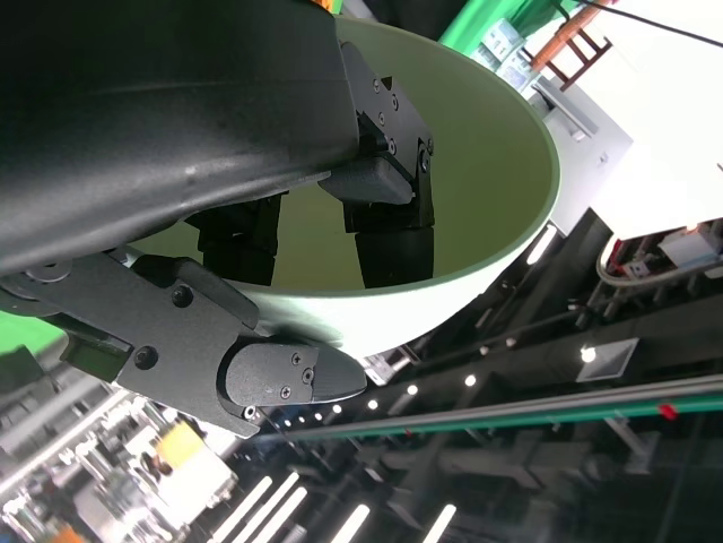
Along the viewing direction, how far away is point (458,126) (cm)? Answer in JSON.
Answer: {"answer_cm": 22.6}
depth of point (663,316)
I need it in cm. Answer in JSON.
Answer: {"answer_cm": 411.7}
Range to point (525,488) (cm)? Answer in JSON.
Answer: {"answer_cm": 397.0}
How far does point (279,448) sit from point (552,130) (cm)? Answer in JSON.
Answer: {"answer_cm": 700.2}
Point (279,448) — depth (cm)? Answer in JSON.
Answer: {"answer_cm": 715.7}
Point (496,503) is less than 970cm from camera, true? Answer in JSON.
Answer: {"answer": true}
